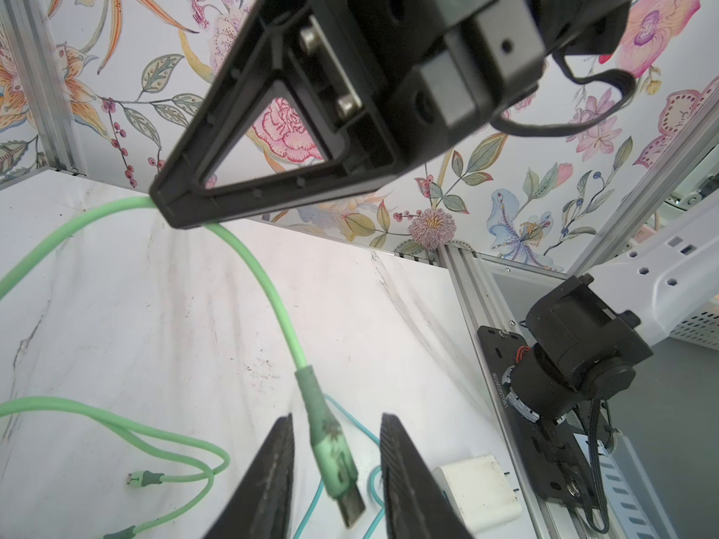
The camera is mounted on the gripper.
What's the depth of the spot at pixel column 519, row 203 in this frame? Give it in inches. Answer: About 23.2 in from the camera.
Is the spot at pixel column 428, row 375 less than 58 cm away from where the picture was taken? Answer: Yes.
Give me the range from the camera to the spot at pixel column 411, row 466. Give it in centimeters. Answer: It's about 7.3 cm away.
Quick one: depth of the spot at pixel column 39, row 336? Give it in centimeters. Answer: It's roughly 27.2 cm from the lens.
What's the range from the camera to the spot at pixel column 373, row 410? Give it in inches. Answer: I'd say 12.5 in.
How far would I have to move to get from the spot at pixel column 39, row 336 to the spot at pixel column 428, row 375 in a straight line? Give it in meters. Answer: Close to 0.408 m.
